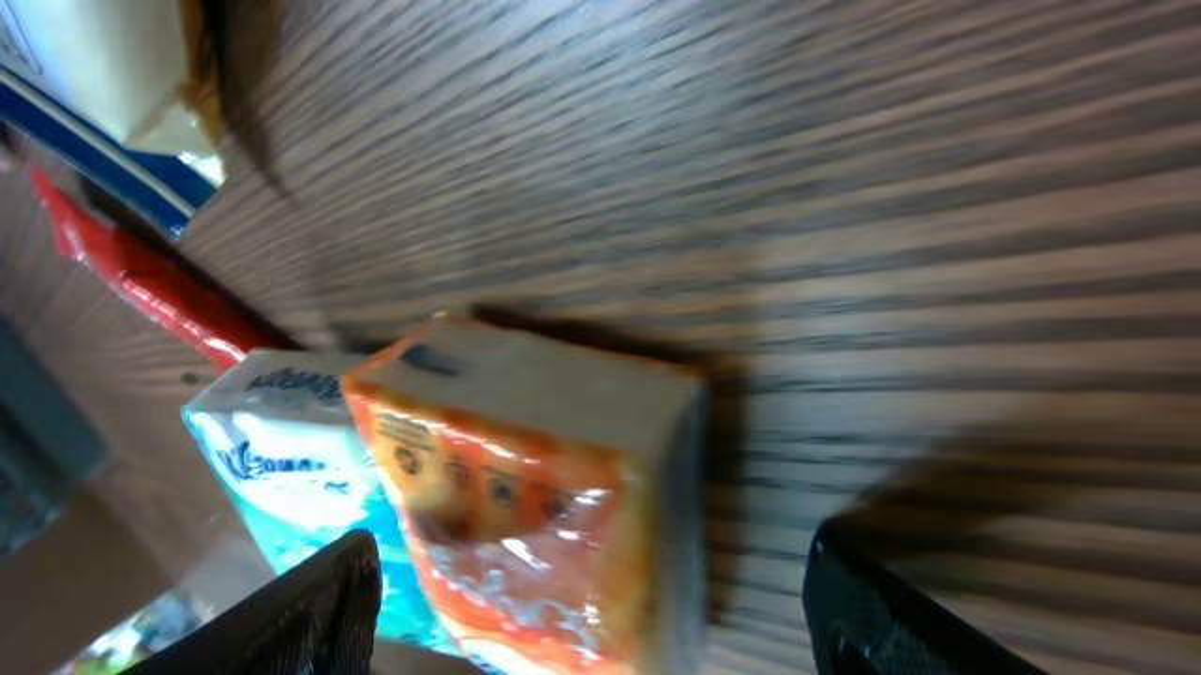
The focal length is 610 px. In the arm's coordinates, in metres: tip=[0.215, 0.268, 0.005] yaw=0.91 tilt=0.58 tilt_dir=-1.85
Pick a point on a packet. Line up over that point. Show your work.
Packet: at (532, 432)
Where the gripper would land: (593, 559)
Error right in the picture ≈ -0.006 m
Error up in the picture ≈ 0.029 m
Picture right, in the arm's axes = (cos(yaw), sin(yaw)) = (cos(0.91), sin(0.91)) = (0.614, 0.790)
Picture up, in the arm's axes = (-sin(yaw), cos(yaw)) = (-0.790, 0.614)
Move = error right × picture right + error up × picture up = -0.006 × (0.614, 0.790) + 0.029 × (-0.790, 0.614) = (-0.027, 0.013) m
Target = tip + move = (0.215, 0.268) + (-0.027, 0.013) = (0.188, 0.281) m
Length of the move = √((-0.027)² + 0.013²) = 0.030 m
Lined up before the move (within 0.02 m)? 0.030 ≥ 0.02, so no
